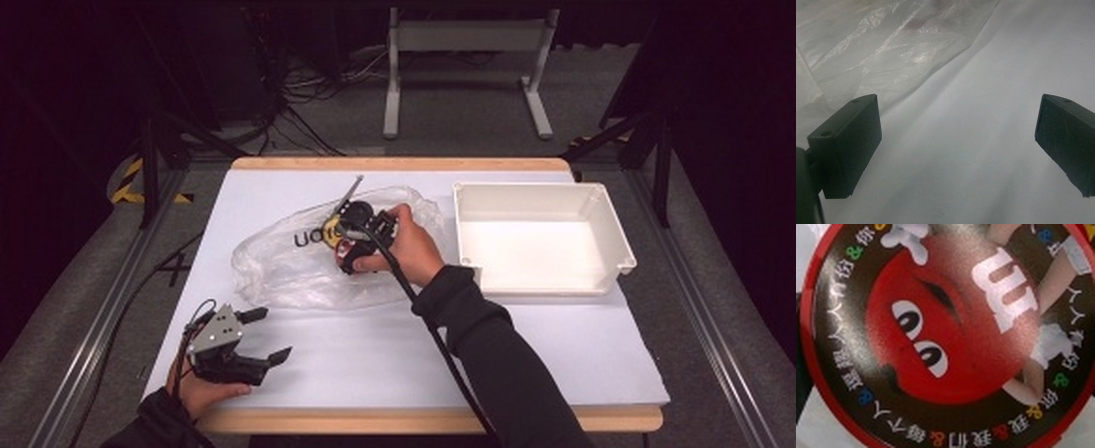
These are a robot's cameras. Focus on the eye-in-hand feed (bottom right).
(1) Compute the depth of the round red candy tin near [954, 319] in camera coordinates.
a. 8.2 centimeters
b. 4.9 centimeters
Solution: a
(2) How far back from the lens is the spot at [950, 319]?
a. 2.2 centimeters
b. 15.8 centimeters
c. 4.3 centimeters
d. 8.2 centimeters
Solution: d
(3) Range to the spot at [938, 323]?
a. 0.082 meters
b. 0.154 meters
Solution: a
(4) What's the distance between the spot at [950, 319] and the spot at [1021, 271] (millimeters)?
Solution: 16 millimeters
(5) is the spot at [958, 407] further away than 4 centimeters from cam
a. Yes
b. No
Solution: a
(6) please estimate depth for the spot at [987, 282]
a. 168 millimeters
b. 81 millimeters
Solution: b
